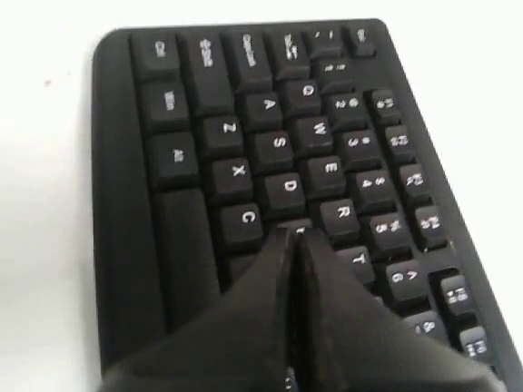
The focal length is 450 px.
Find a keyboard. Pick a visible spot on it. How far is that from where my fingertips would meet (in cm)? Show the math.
Where the fingertips would meet: at (295, 284), depth ≈ 12.0 cm
Keyboard: at (237, 132), depth ≈ 18.1 cm
Forward = object depth − fingertip depth = 18.1 − 12.0 = 6.1 cm
Right of the fingertips ≈ -2.3 cm
Down from the fingertips ≈ -4.5 cm
Distance = √(forward² + right² + down²) = √(6.1² + (-2.3)² + (-4.5)²) = 7.9 cm
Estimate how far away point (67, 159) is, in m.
0.18
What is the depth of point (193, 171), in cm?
16.9
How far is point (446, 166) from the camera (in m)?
0.22
